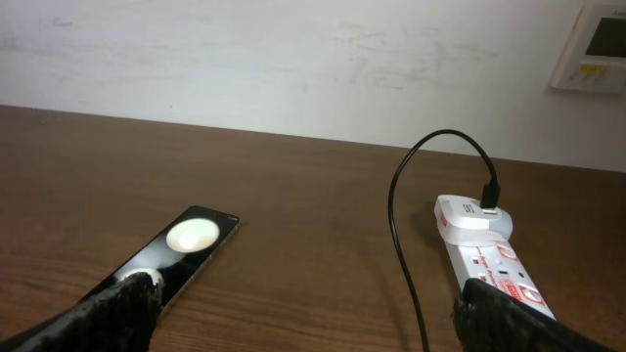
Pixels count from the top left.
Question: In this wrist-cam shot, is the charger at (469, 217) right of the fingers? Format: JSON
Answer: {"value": true}

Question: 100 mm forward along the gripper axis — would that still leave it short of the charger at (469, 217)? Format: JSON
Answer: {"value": true}

